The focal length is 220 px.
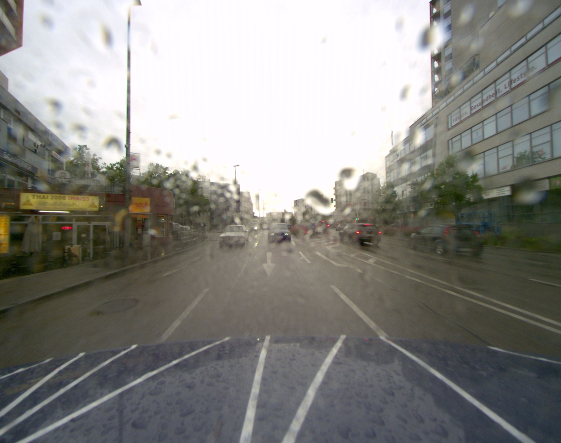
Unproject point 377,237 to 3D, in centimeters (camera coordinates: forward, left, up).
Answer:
(1331, -554, -97)

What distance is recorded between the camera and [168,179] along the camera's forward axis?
49.7m

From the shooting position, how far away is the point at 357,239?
13462 millimetres

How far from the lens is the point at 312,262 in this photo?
893cm

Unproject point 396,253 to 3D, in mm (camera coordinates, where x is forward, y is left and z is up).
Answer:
(11958, -5944, -1665)

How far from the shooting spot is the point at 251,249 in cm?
1346

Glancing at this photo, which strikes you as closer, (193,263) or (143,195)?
(193,263)

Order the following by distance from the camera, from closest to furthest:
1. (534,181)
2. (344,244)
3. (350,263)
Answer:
(350,263) < (344,244) < (534,181)

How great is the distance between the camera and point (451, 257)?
33.0 ft

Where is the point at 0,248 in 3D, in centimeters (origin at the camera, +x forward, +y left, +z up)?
(960, 1313, -127)

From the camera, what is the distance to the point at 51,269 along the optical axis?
10.6 meters

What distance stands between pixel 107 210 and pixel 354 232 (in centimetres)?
1408

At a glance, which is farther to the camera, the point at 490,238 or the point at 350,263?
the point at 490,238

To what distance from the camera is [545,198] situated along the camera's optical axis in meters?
22.3

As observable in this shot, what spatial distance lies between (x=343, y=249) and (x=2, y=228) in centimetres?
1697

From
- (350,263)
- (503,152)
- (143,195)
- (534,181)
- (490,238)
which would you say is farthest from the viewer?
(503,152)

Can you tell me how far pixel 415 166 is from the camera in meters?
39.9

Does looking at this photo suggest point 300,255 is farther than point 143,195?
No

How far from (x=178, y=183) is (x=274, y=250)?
5141 centimetres

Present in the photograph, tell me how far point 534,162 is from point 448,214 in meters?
14.3

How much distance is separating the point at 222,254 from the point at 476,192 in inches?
1091

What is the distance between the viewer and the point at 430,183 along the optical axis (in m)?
26.0

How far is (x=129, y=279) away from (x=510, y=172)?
108ft
